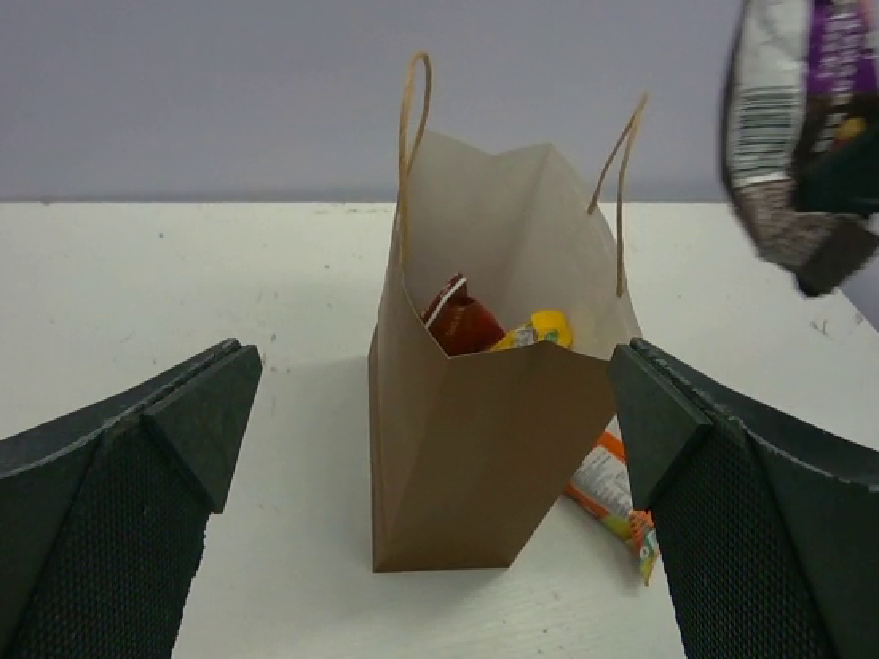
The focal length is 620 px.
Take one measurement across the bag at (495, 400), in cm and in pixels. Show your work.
Actual span ≈ 32.5 cm
Edges: (474, 567), (529, 148)
Span in pixels = √((529 - 474)² + (567 - 148)²) = 423 px
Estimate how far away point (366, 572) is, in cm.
47.8
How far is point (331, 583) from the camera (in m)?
0.467
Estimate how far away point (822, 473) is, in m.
0.069
